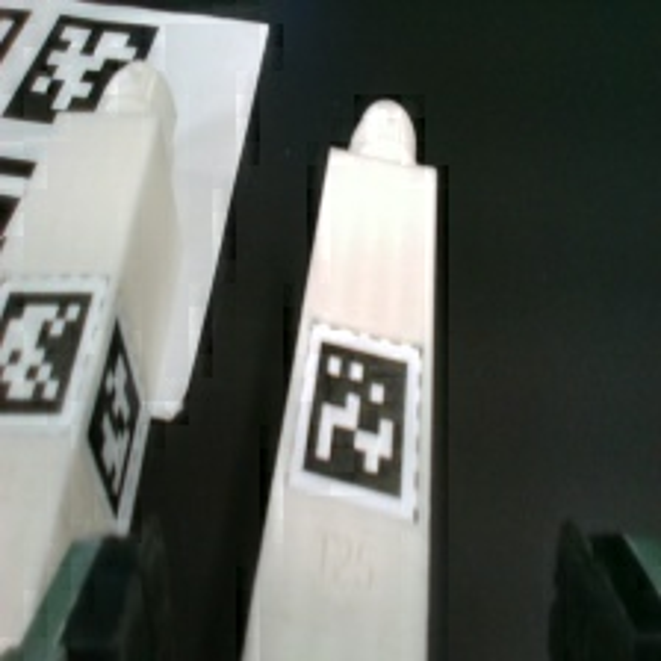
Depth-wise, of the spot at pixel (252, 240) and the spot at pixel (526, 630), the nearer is the spot at pixel (526, 630).
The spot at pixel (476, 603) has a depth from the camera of 11.3 cm.
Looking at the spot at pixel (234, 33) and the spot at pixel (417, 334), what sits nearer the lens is the spot at pixel (417, 334).
